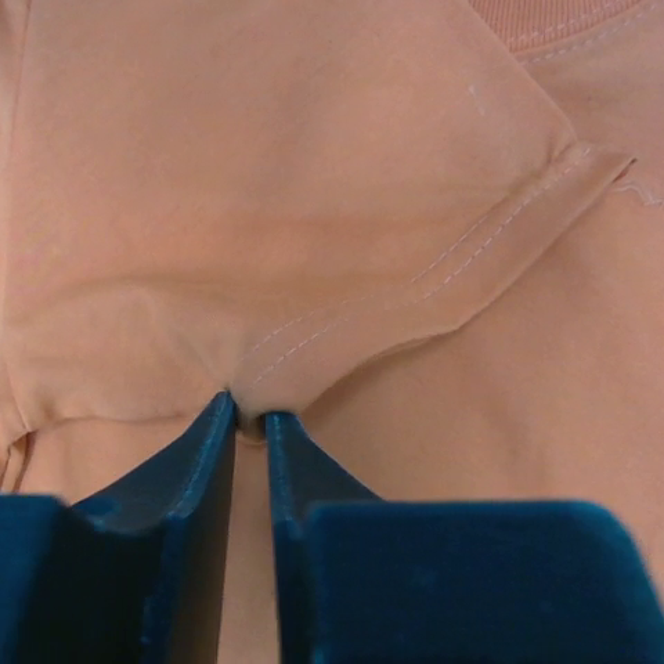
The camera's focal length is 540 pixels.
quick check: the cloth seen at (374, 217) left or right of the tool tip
Right.

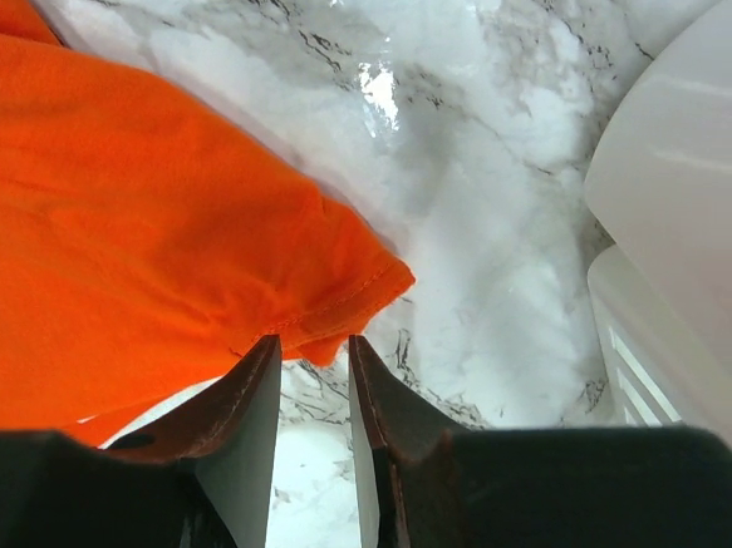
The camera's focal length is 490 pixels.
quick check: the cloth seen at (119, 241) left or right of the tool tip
Left.

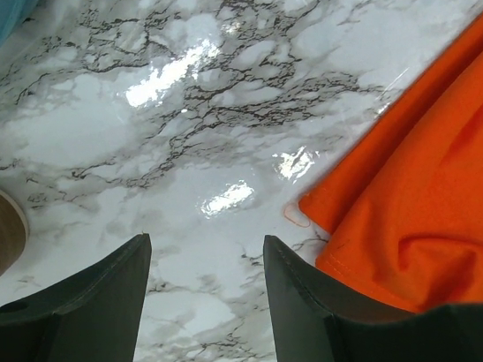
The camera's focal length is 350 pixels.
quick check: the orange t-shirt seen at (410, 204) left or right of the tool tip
Right.

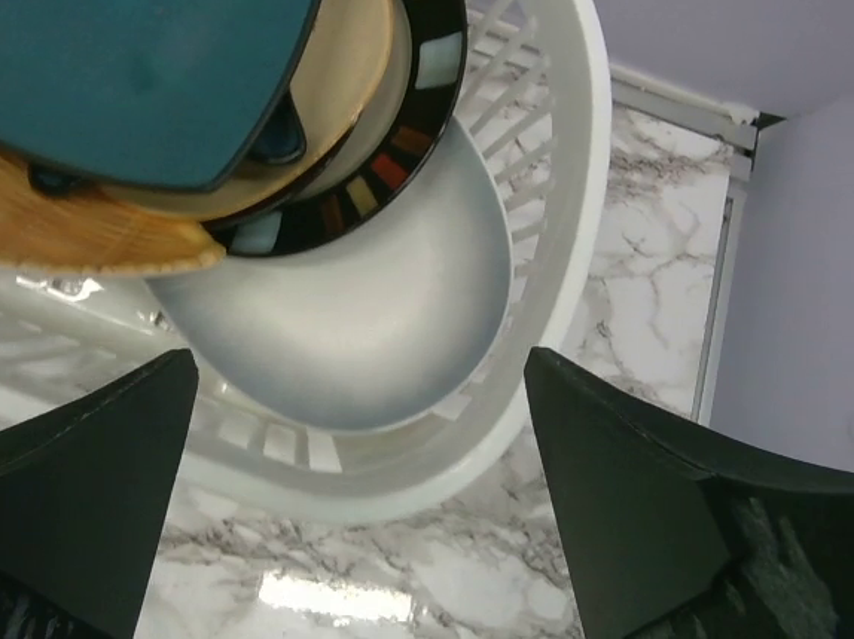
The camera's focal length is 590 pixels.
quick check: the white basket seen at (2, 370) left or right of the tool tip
Left.

